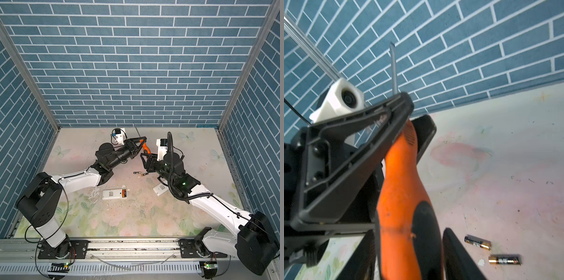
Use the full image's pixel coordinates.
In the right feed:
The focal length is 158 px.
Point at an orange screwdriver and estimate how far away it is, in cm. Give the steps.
Position in the image: (401, 194)
Opposite edges: (377, 202), (430, 199)
Size in pixels = √((430 - 377)² + (202 - 199)²) = 53 px
True size ≈ 2.6 cm
Depth = focal length · true size / size in pixels = 158 · 2.6 / 53 = 7.8 cm
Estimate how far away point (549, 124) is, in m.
0.34
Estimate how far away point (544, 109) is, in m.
0.36
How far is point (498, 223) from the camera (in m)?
0.29
